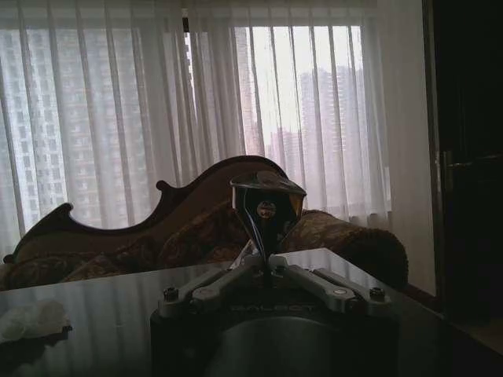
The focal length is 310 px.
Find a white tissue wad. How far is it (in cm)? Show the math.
Location: (44, 318)
Opposite edges: (28, 305), (35, 337)
Apparent size = √((35 − 28)² + (337 − 305)²) = 33 px
Actual size ≈ 4.6 cm
Depth = focal length × actual size / apparent size = 310 × 4.6 / 33 = 43.2 cm
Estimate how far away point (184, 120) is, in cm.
242.2
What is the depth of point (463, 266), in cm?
177.1
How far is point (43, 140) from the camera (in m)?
2.238
